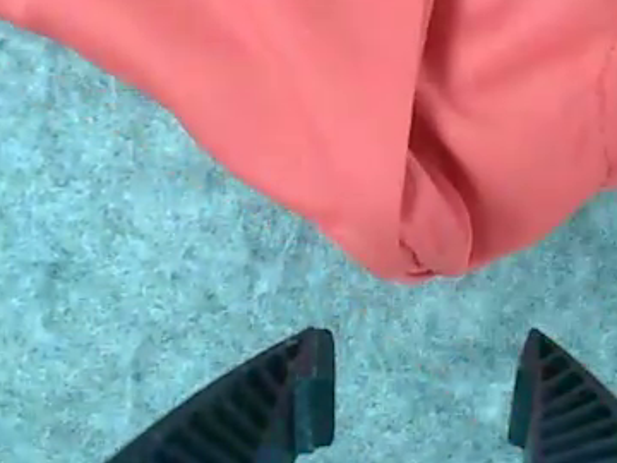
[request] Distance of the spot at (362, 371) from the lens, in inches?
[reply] Estimated at 7.7 inches.
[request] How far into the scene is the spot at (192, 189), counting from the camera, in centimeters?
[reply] It's about 18.1 centimeters away.
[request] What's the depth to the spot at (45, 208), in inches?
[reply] About 7.2 inches.
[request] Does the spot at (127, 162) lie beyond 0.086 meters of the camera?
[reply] Yes
